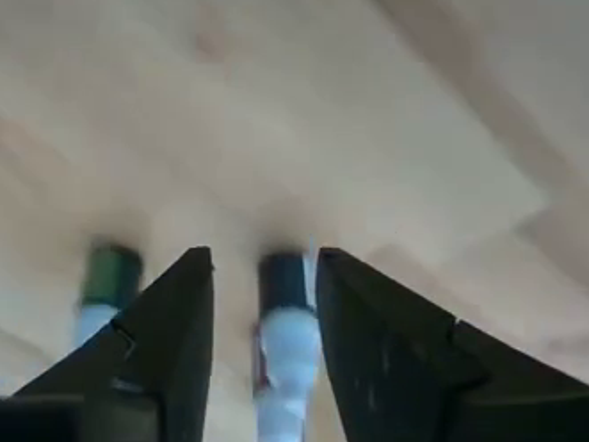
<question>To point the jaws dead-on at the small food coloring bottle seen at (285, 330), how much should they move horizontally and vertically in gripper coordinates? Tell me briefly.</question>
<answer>Move the gripper 7 millimeters right and 43 millimeters down.</answer>
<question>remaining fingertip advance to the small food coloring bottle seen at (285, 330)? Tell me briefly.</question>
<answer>It's 46 millimeters.</answer>
